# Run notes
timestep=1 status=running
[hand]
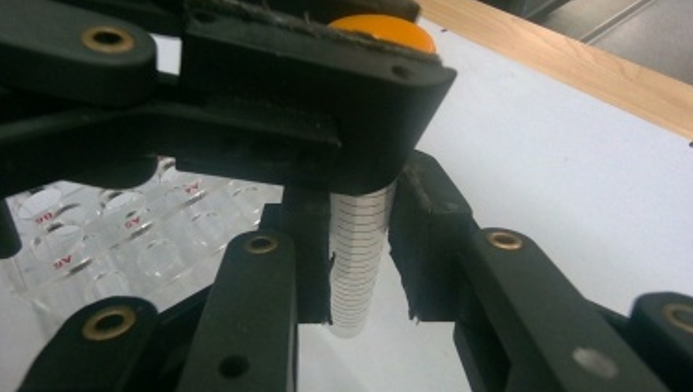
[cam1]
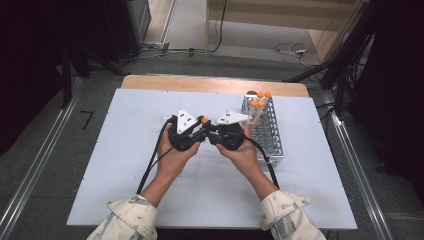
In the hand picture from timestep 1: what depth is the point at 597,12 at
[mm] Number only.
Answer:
1756
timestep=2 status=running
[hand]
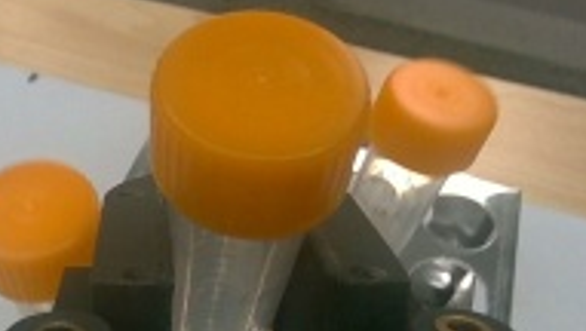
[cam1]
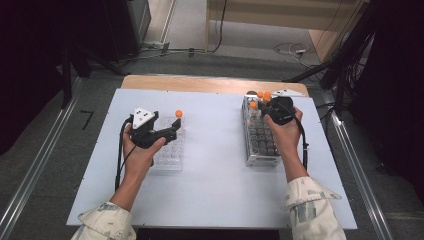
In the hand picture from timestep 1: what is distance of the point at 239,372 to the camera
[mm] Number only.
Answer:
51
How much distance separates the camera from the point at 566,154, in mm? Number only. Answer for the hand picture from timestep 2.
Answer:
344
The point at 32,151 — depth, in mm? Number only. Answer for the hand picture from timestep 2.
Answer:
272
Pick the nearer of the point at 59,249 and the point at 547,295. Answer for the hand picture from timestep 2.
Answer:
point at 59,249
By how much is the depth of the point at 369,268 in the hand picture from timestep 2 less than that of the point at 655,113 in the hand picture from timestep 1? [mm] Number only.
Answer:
232
